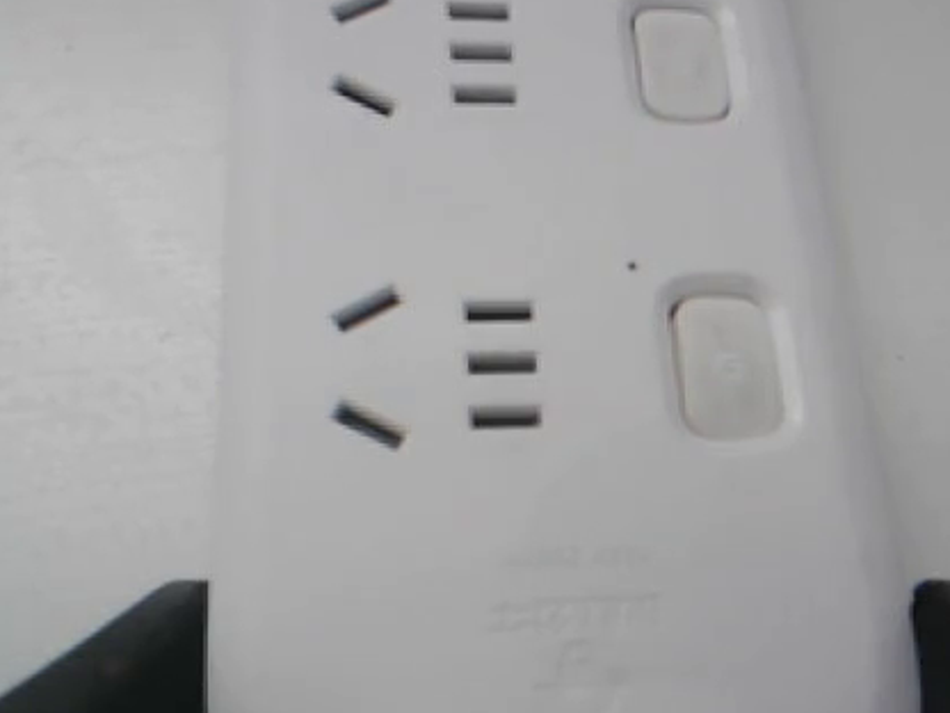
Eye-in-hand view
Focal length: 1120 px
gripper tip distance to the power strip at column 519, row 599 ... 15 millimetres
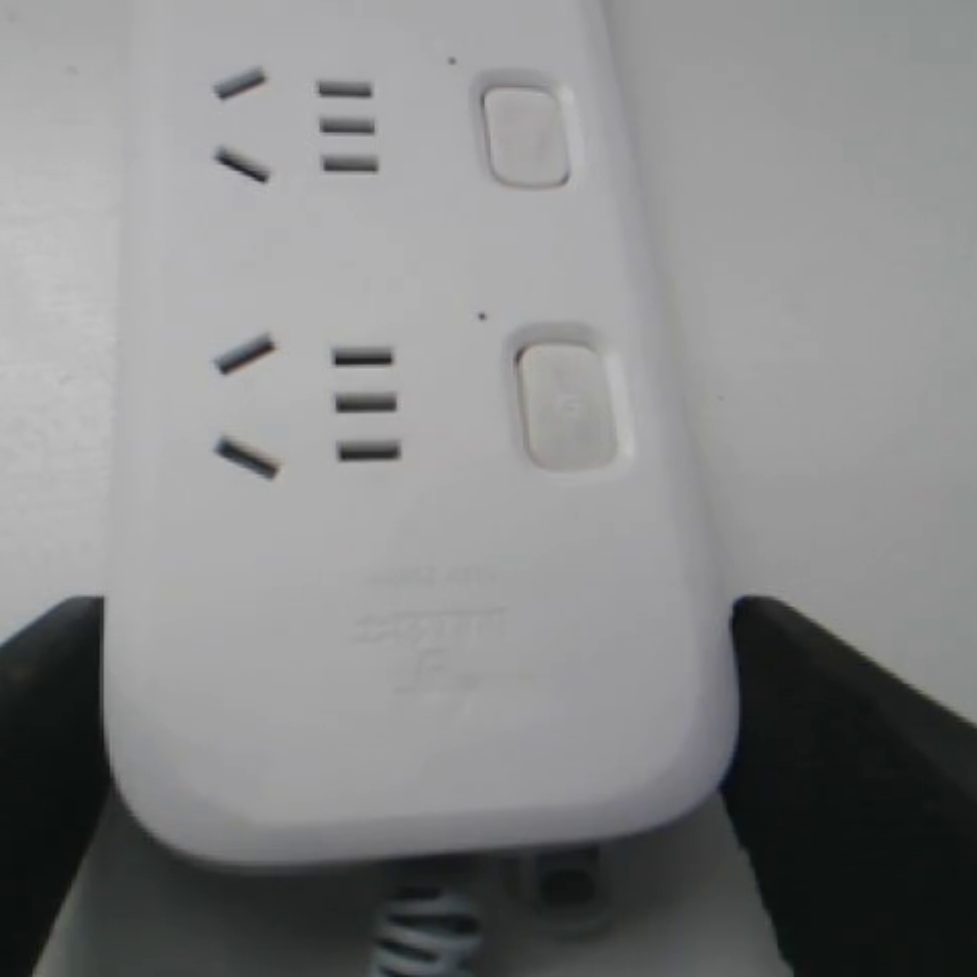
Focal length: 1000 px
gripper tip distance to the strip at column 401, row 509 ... 24 millimetres
